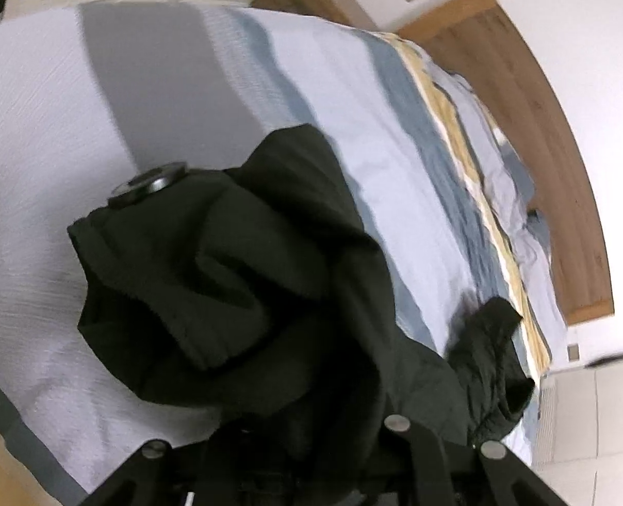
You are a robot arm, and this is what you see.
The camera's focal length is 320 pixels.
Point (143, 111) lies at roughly 0.224 m from the camera.
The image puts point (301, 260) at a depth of 0.080 m.
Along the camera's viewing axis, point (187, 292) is 0.072 m out.
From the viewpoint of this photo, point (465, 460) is 0.059 m away.
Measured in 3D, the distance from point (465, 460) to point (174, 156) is 0.271 m.
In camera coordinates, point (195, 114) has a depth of 0.263 m.
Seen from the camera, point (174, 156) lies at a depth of 0.239 m.
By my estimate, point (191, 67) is 0.269 m from the camera.
